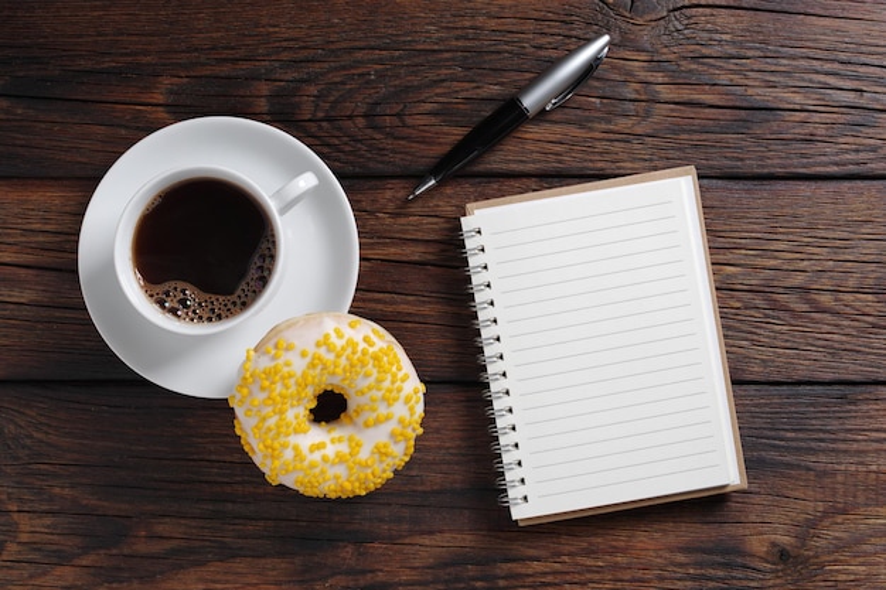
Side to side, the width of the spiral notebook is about 130 mm.
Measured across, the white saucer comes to 146 mm.
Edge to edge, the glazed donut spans 96 mm.
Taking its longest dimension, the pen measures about 140 mm.
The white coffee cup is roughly 85 mm across.
